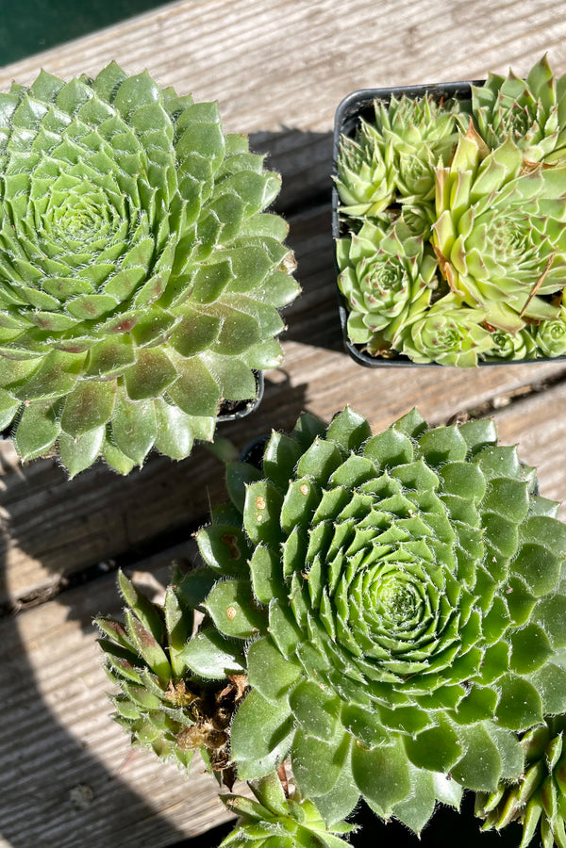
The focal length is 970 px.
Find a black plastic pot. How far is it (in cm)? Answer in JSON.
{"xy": [242, 405], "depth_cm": 28.4}
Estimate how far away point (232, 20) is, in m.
0.318
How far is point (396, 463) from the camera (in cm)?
22.5
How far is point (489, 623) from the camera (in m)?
0.216
